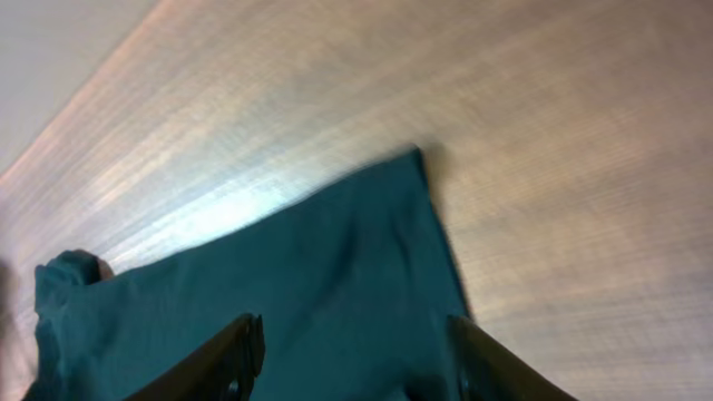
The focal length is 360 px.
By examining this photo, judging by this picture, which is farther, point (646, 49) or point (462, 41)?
point (462, 41)

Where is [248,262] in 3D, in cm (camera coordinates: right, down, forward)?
(-8.2, 5.0, 28.6)

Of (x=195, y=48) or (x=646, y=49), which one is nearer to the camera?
(x=646, y=49)

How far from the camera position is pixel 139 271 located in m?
0.364

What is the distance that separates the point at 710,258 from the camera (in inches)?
5.85

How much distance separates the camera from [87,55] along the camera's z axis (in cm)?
42.3

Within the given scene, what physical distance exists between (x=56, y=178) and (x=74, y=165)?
52 millimetres

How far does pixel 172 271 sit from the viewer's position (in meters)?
0.336

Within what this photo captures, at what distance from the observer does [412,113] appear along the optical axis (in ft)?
0.731

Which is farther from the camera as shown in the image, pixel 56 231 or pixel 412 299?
pixel 56 231

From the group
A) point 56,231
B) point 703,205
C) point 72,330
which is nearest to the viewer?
point 703,205

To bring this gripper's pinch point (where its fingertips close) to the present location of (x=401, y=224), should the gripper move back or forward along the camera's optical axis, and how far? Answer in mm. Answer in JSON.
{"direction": "forward", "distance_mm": 126}

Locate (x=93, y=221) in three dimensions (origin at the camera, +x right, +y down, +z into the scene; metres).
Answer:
(-0.307, 0.026, 0.422)

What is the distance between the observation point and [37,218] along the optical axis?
50.4cm

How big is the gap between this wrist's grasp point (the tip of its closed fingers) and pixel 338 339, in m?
0.155

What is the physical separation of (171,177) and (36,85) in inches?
10.34

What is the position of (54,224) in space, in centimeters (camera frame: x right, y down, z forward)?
(-39.8, 3.3, 47.5)

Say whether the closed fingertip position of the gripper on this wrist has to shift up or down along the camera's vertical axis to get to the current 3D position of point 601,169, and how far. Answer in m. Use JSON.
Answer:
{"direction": "up", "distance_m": 0.049}

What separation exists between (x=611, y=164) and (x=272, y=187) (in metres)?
0.214

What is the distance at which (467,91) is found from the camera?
0.206m

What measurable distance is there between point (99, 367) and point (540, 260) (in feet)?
1.482

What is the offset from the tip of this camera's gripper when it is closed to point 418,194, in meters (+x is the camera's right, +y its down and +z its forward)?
(0.039, -0.038, 0.121)

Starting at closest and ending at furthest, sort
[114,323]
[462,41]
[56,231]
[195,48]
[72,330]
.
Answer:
[462,41] → [195,48] → [114,323] → [72,330] → [56,231]

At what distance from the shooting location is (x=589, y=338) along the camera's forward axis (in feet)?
0.550

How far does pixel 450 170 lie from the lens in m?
0.208

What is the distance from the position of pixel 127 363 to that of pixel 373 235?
0.311 meters

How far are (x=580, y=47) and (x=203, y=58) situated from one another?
0.303 m
